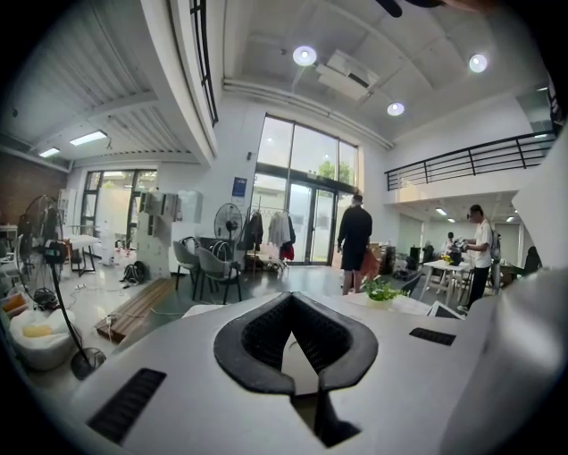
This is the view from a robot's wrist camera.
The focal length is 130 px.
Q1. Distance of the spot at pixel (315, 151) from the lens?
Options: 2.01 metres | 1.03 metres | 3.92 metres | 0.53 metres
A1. 3.92 metres

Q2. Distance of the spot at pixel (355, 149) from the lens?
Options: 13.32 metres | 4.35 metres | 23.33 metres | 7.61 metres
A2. 4.35 metres

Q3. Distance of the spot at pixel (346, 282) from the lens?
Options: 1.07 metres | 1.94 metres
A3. 1.94 metres

